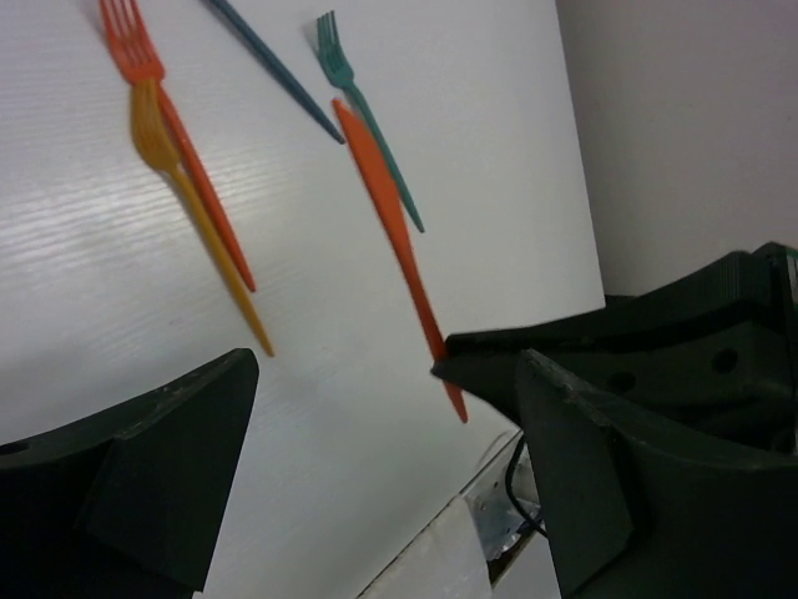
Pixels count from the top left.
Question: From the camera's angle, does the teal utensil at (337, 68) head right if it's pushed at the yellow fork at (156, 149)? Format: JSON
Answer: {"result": "no"}

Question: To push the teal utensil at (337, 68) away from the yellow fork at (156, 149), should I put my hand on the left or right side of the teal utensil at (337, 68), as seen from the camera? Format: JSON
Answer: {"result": "left"}

